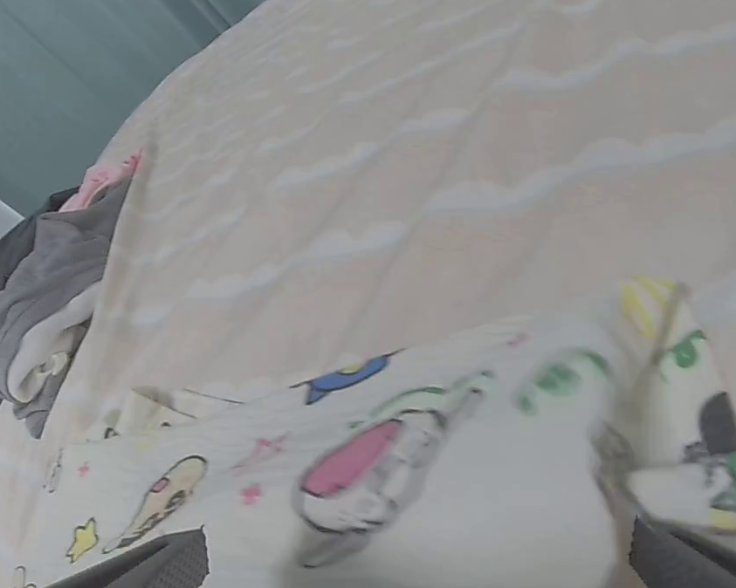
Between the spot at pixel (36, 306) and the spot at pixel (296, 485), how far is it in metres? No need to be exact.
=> 0.42
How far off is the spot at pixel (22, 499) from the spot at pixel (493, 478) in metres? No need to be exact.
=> 0.43
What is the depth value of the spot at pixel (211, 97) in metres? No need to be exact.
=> 0.67
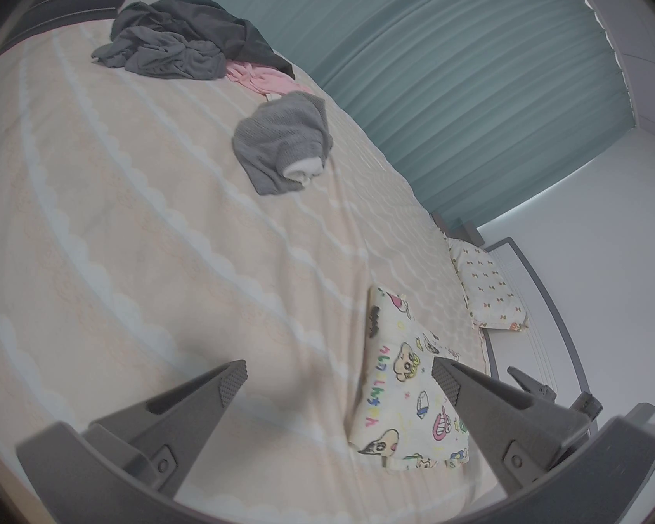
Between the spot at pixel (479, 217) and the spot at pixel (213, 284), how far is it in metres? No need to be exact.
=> 2.00
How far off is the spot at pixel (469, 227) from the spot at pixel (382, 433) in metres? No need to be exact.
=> 1.83
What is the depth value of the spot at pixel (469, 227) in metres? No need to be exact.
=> 1.48
